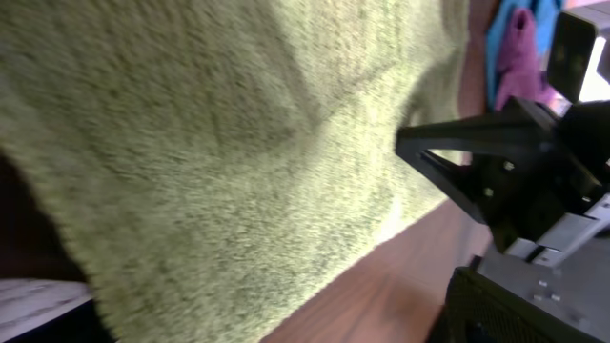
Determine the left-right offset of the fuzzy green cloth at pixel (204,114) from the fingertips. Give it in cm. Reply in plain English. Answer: Roughly 3.0 cm left for the fuzzy green cloth.
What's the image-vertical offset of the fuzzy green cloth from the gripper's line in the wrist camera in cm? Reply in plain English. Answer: 4.7 cm up in the wrist view.
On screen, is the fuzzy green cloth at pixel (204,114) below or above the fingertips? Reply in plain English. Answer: The fuzzy green cloth at pixel (204,114) appears above the fingertips in the 2D image.
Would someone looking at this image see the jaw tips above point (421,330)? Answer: Yes.
